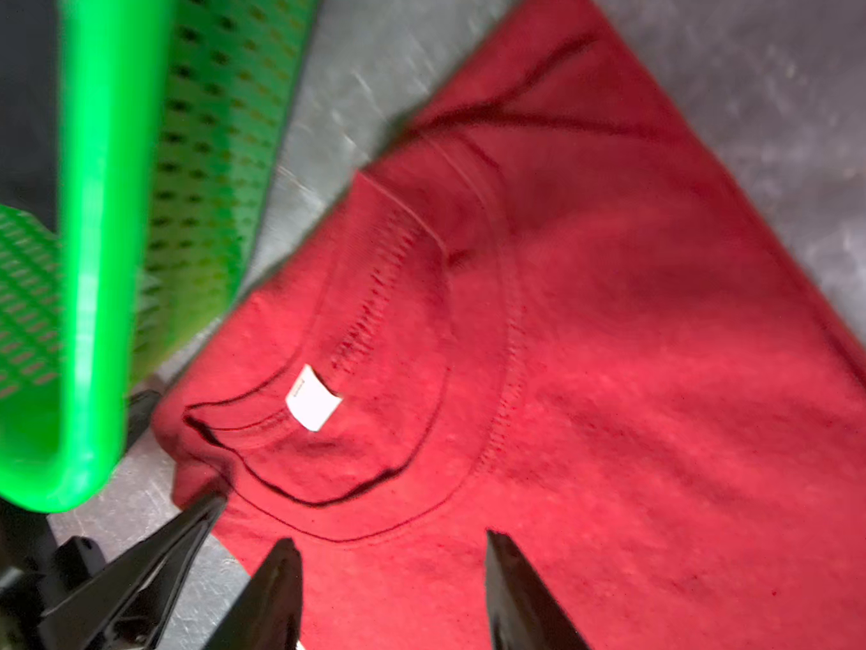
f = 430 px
Would the cloth at x=595, y=371 remain out ahead of the end effector after it moves 3.3 centimetres forward? True or false?
True
sideways + vertical offset from gripper axis to the basket at x=13, y=327
A rough figure will do. Spell it out.
Left: sixteen centimetres; up: zero centimetres
From the wrist cam's point of view, where is the cloth at x=595, y=371 relative to the gripper's aim, horizontally and vertically? A rough figure will do. Spell it out.
Right: seven centimetres; up: one centimetre
Along the gripper's pointing direction, would the basket at x=13, y=327 lie beyond a 5.6 centimetres advance? True or false?
True
